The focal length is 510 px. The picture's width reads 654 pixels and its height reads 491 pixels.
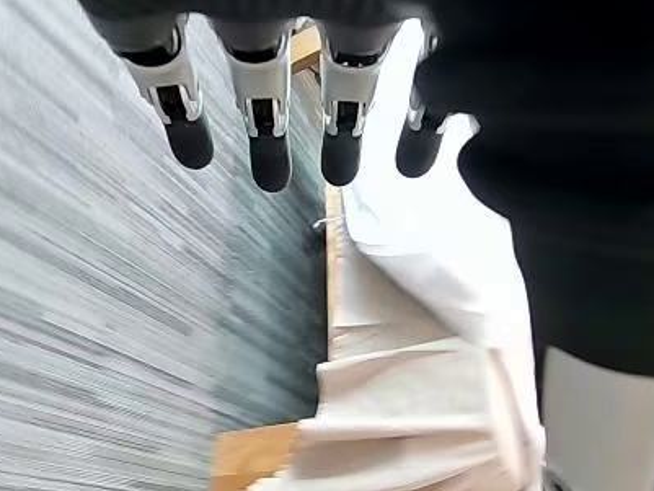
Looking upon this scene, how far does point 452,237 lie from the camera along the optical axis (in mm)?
902

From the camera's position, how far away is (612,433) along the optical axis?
78 mm

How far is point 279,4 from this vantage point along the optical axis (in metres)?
0.080

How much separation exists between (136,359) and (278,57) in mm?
752

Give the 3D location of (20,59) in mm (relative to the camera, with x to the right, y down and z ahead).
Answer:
(-425, -256, 746)

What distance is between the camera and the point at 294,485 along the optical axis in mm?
792

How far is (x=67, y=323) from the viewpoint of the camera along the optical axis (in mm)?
704

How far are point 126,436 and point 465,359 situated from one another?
539 mm

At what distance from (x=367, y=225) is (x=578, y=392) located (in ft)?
2.947

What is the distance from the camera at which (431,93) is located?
0.228ft

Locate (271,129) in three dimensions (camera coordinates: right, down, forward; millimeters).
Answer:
(-18, -38, 171)

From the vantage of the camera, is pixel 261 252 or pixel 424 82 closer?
pixel 424 82

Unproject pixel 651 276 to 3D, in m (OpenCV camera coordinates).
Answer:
(0.040, 0.004, 0.061)

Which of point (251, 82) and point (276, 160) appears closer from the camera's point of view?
point (251, 82)

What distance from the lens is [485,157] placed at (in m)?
0.069

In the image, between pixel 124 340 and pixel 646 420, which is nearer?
pixel 646 420

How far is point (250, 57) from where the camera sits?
0.467 ft

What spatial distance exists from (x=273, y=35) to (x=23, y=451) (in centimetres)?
65.9

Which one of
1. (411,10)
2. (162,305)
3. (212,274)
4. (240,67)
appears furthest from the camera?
(212,274)

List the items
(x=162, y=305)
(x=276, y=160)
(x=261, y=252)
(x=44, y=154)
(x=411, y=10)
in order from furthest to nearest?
1. (x=261, y=252)
2. (x=162, y=305)
3. (x=44, y=154)
4. (x=276, y=160)
5. (x=411, y=10)

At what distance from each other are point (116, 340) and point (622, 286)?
2.634ft

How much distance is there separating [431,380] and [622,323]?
0.795m

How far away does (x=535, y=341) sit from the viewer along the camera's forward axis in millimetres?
83
